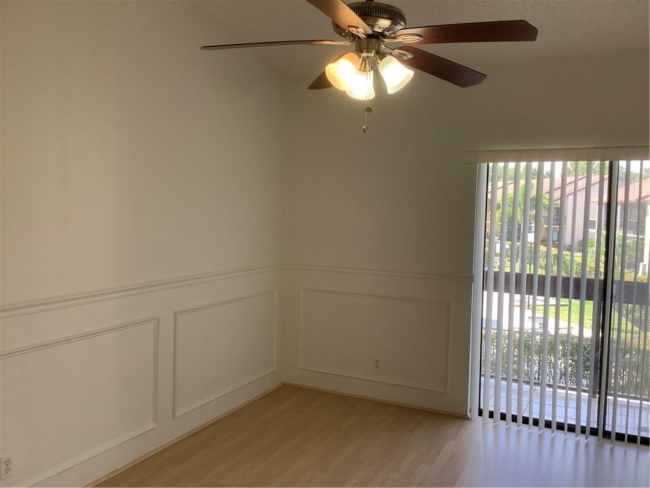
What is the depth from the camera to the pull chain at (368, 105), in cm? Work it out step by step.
Edge pixels: (372, 72), (364, 133)
Real span across the view ≈ 24.0 cm
Span in pixels = √((372 - 364)² + (133 - 72)²) = 62 px
Focal length ≈ 580 px
Distance = focal length × real span / span in pixels = 580 × 24.0 / 62 = 224.5 cm
